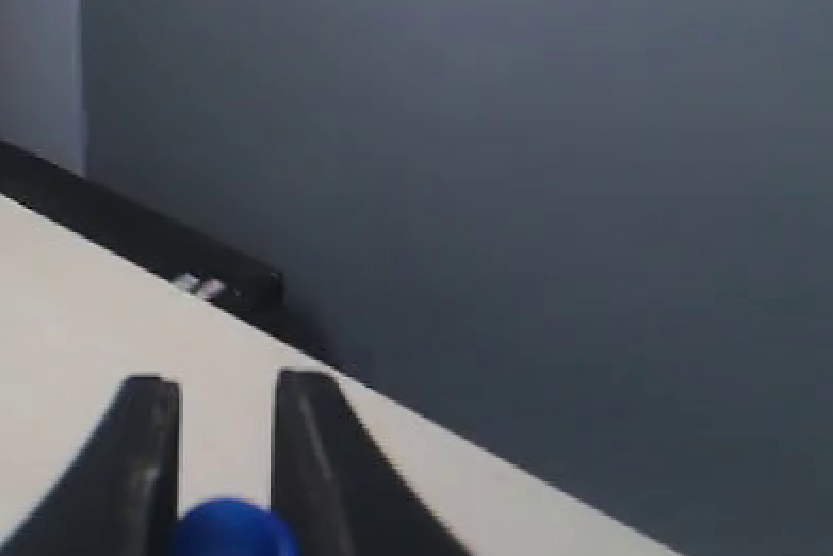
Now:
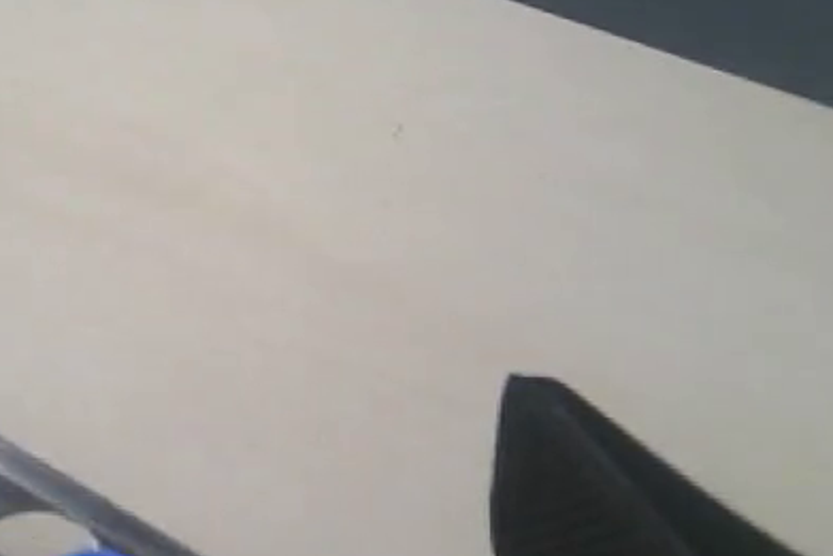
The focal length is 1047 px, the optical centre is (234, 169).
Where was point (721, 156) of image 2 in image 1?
out of view
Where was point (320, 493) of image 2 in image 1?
out of view
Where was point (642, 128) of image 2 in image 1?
out of view
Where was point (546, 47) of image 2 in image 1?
[604, 545]
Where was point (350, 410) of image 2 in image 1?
out of view
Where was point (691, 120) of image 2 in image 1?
out of view
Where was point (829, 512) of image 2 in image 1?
out of view
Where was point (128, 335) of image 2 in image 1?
out of view
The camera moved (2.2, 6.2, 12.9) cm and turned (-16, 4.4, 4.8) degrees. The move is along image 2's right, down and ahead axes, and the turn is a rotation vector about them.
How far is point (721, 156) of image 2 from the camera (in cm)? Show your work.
Same point in image 1: out of view, so can't triangulate
Depth ~ 34.5 cm
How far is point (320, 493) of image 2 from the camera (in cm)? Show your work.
Same point in image 1: out of view, so can't triangulate
Depth ~ 24.8 cm
